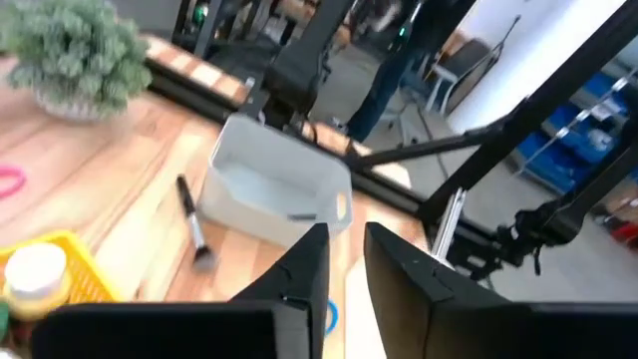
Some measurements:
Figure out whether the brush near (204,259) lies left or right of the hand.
left
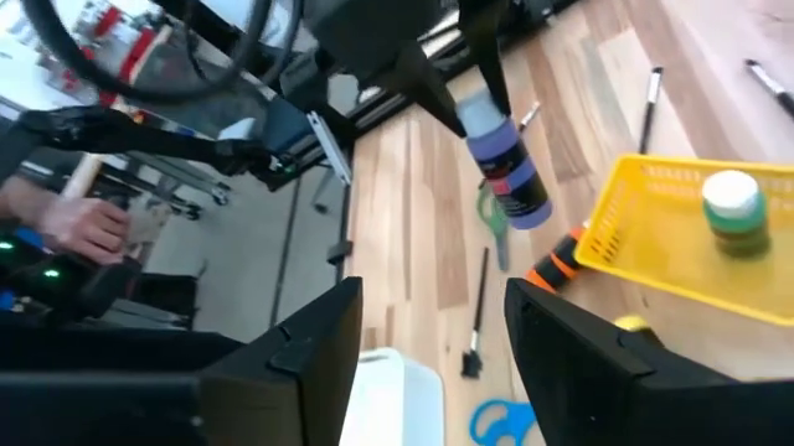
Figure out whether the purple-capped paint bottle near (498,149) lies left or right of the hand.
right
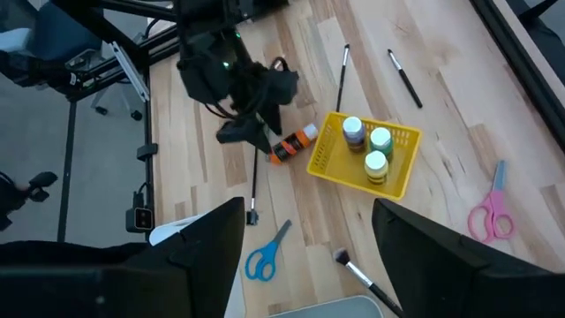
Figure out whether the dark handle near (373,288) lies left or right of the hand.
right
